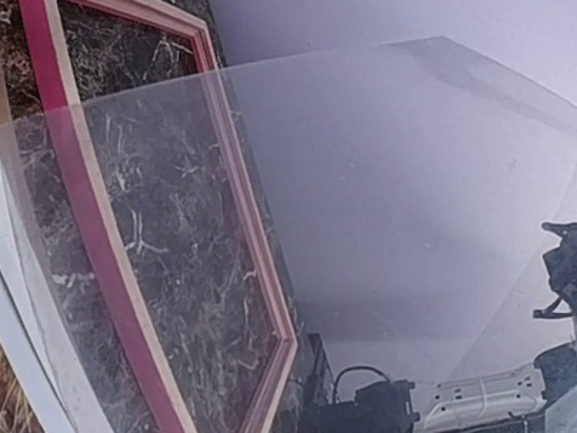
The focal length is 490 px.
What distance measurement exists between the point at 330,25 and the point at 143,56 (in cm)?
39.9

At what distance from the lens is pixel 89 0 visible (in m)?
0.33

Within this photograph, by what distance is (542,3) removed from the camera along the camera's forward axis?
2.187ft

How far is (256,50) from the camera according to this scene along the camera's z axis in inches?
29.97

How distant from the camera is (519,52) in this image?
693 millimetres

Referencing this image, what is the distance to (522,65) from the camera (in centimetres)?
69.7

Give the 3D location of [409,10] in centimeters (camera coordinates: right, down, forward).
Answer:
(18.5, -32.5, 71.0)

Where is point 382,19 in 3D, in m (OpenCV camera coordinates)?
(0.143, -0.311, 0.720)

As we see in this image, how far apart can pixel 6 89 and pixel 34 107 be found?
25 millimetres

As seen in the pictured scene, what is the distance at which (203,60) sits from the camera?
1.918 ft

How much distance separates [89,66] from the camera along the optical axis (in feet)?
1.08

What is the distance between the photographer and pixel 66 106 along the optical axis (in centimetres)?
26.8

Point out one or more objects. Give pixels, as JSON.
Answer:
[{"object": "sheet", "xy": [433, 207]}]

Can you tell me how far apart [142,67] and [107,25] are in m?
0.06

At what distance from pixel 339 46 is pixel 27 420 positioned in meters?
0.69
